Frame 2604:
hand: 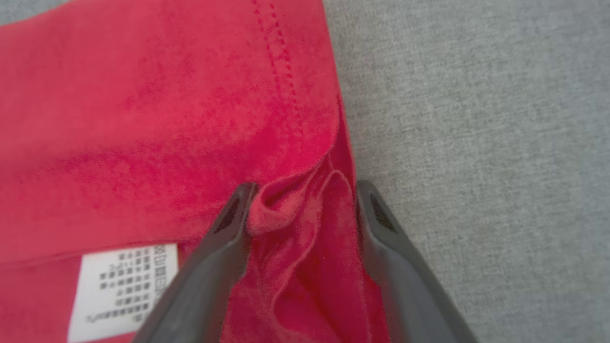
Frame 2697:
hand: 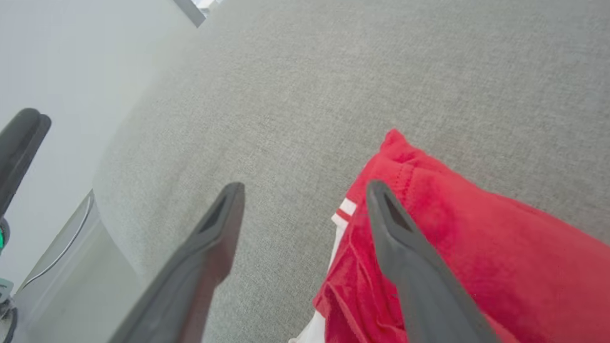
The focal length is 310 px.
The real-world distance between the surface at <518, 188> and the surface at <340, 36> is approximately two hundred one millimetres.
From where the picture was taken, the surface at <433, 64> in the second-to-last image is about ninety-five millimetres away.
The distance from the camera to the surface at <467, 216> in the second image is one hundred twenty-six millimetres.
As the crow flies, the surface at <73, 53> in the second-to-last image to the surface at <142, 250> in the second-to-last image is sixty-nine millimetres.
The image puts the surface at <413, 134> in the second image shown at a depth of one hundred ninety-five millimetres.
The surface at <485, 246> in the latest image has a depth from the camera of one hundred twenty millimetres.
